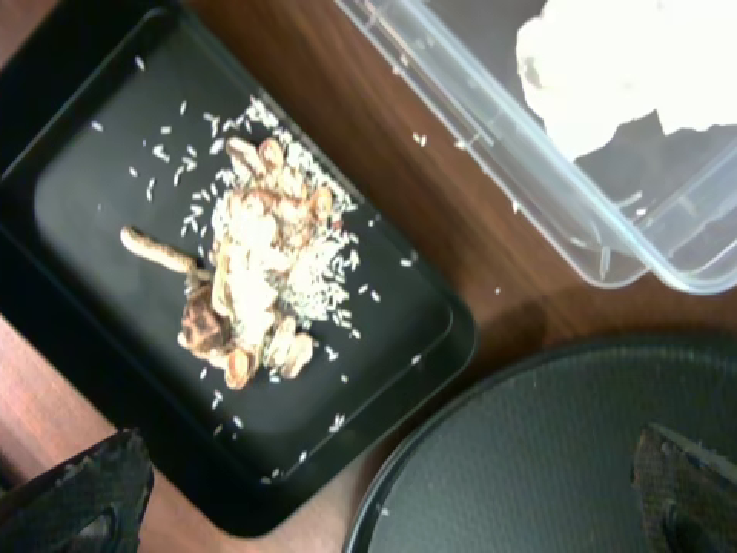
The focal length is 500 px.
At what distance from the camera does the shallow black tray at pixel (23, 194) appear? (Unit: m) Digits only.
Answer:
0.294
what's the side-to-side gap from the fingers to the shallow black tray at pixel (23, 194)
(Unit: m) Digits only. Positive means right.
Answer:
-0.221
